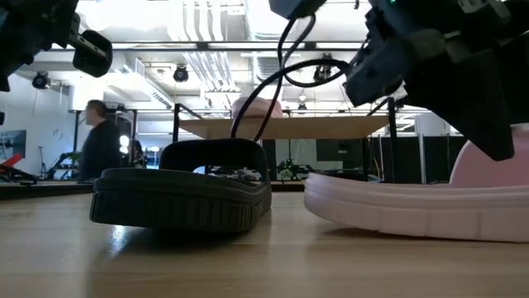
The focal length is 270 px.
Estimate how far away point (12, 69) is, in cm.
38.6
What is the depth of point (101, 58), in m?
0.414
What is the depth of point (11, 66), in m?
0.378
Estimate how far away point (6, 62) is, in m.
0.366
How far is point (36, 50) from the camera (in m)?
0.362
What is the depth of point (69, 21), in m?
0.335
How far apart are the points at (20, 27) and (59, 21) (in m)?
0.049
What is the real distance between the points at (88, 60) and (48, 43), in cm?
4.7
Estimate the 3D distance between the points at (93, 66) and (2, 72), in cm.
12.6
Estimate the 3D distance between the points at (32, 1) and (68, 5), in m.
0.044
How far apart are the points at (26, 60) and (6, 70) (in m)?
0.048
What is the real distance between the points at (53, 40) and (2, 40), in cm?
5.5
